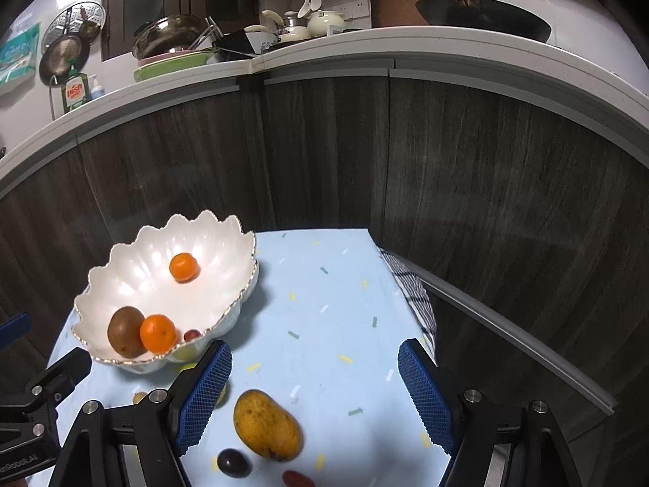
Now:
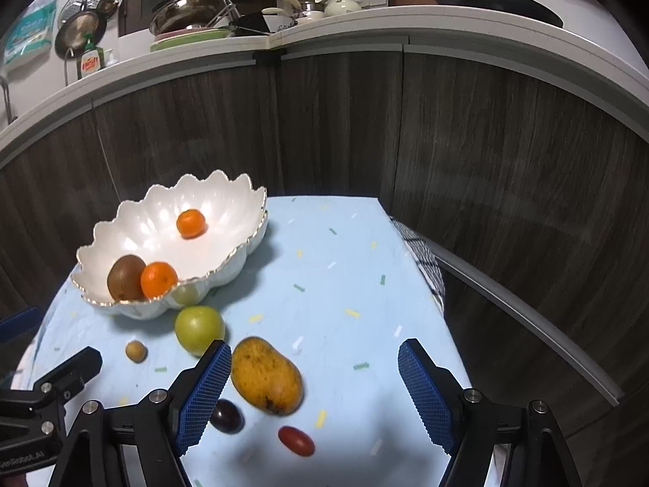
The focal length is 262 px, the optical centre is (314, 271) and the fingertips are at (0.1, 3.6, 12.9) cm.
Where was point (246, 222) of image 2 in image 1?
[238, 266]
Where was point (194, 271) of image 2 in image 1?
[190, 323]
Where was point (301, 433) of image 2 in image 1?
[303, 476]
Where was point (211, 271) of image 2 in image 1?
[208, 329]
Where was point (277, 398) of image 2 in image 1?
[279, 450]
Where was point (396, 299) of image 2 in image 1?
[387, 340]
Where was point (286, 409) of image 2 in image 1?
[288, 457]
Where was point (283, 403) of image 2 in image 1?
[284, 453]
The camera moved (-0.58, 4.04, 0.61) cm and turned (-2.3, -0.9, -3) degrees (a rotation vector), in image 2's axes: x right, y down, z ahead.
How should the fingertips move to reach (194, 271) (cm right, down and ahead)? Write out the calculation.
Same point in image 1: (190, 323)
Lens distortion: too large to triangulate
Depth ≈ 30.7 cm
Right of the camera ≈ -15.2 cm
Down from the camera ≈ 0.0 cm
Offset = (right, down, depth) − fingertips = (-15.2, 0.0, 30.7) − (0.1, 3.6, 12.9) = (-15.3, -3.6, 17.8) cm
Would closing now pinch that exact spot? no
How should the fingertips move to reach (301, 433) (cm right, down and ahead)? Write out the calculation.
Same point in image 1: (303, 476)
Lens distortion: too large to triangulate
Depth ≈ 16.3 cm
Right of the camera ≈ -0.9 cm
Down from the camera ≈ 11.7 cm
Offset = (right, down, depth) − fingertips = (-0.9, 11.7, 16.3) − (0.1, 3.6, 12.9) = (-1.0, 8.1, 3.4) cm
Would closing now pinch that exact spot? no
